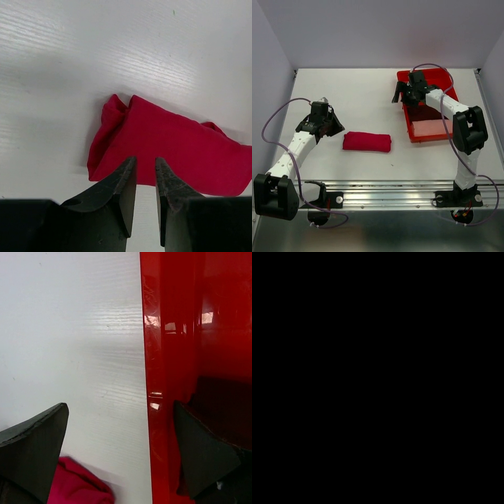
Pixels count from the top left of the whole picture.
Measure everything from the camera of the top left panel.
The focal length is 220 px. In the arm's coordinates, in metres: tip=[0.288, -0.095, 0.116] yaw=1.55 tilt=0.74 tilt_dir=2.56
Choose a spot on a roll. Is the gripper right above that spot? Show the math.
Roll: pixel (186, 147)
Spot straight below the gripper: (112, 132)
Offset right in the image: about 0.082 m
Offset up in the image: about -0.026 m
Image right, in the arm's axes = (cos(yaw), sin(yaw)) = (cos(1.55), sin(1.55)) = (0.021, 1.000)
Image up, in the arm's axes = (-sin(yaw), cos(yaw)) = (-1.000, 0.021)
Move = offset right * image right + offset up * image up = 0.082 * (0.021, 1.000) + (-0.026) * (-1.000, 0.021) = (0.028, 0.081) m
Target = tip + move = (0.288, -0.095) + (0.028, 0.081) = (0.316, -0.014) m
Length of the move = sqrt(0.028^2 + 0.081^2) = 0.086 m
Lined up (within 0.02 m)? 0.086 >= 0.02, so no
